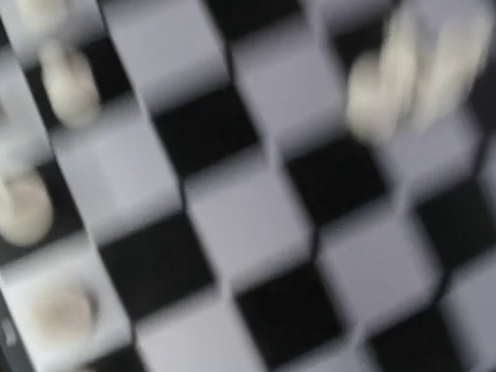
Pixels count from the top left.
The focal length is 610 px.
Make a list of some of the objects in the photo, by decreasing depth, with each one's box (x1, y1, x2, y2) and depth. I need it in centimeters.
1. white chess piece: [412, 17, 492, 130]; 20.7 cm
2. white chess piece: [346, 11, 417, 140]; 20.2 cm
3. white chess piece: [39, 44, 100, 127]; 19.4 cm
4. white chess piece: [30, 284, 95, 347]; 17.4 cm

